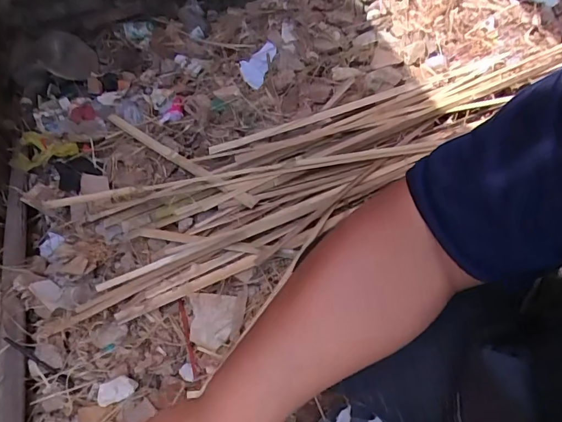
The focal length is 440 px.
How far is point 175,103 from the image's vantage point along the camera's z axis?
45.91 inches

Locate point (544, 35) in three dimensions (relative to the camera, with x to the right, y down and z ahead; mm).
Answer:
(734, -489, 1243)

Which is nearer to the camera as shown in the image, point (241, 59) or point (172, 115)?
point (172, 115)

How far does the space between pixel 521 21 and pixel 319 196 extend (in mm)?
867

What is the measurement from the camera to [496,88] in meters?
1.054

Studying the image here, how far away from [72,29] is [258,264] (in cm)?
113.2

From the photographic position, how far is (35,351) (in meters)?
0.766

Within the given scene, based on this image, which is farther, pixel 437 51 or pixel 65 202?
pixel 437 51

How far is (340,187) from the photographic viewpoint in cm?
92.3

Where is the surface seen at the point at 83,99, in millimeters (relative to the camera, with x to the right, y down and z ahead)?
(-555, -314, 1218)

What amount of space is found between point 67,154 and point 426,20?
1.109 meters

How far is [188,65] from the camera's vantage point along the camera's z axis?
52.51 inches

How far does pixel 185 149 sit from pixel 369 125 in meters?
0.458

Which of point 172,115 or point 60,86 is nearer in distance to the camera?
point 172,115

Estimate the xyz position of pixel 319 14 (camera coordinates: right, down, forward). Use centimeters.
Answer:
(12.0, -61.7, 137.9)

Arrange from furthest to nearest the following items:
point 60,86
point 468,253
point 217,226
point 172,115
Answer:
1. point 60,86
2. point 172,115
3. point 217,226
4. point 468,253

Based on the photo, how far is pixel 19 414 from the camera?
687 millimetres

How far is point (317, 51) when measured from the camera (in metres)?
1.285

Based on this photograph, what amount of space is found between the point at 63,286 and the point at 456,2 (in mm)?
1352

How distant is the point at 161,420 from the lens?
1.095 feet

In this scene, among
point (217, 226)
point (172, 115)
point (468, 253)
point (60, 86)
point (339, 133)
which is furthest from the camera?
point (60, 86)

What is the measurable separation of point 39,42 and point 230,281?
38.41 inches

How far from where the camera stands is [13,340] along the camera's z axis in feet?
2.501
